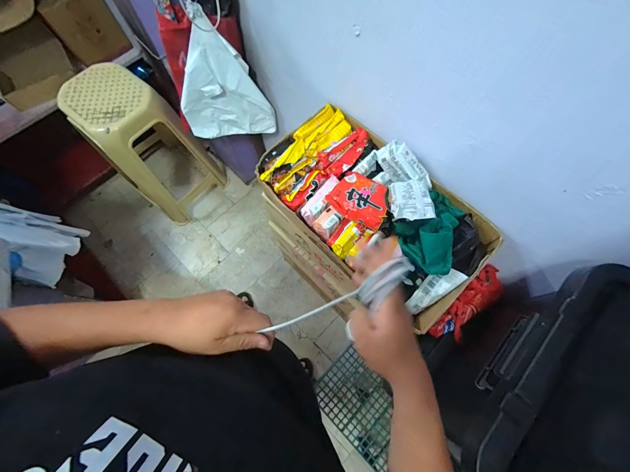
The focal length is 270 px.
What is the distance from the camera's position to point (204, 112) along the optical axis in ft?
2.991

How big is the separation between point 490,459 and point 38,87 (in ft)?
5.407

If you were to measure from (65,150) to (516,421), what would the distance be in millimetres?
1684

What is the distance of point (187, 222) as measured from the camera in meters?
1.368

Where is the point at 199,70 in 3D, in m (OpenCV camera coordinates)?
(-0.341, -0.488, 0.786)

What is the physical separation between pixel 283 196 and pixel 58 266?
0.716m

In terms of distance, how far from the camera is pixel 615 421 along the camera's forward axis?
29.7 centimetres

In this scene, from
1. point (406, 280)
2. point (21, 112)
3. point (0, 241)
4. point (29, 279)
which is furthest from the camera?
point (21, 112)

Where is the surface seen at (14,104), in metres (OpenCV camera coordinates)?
(-1.108, -0.485, 0.984)

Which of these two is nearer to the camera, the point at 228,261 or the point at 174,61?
the point at 174,61

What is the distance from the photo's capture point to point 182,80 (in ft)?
2.662

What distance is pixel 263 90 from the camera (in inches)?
35.74

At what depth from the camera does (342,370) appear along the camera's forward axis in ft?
3.231

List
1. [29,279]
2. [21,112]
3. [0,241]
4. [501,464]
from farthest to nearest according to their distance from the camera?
[21,112] → [29,279] → [0,241] → [501,464]

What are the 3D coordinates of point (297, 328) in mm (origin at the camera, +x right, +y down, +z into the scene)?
(-78, 413, 1192)

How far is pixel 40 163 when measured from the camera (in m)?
1.102

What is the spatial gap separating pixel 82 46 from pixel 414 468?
1.541 metres

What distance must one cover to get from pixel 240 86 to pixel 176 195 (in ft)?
2.669

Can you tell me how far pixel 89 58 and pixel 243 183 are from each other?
763 millimetres

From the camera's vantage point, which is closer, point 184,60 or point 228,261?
point 184,60

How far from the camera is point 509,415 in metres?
0.373

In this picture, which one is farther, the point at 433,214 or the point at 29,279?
the point at 29,279

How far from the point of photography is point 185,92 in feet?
2.776
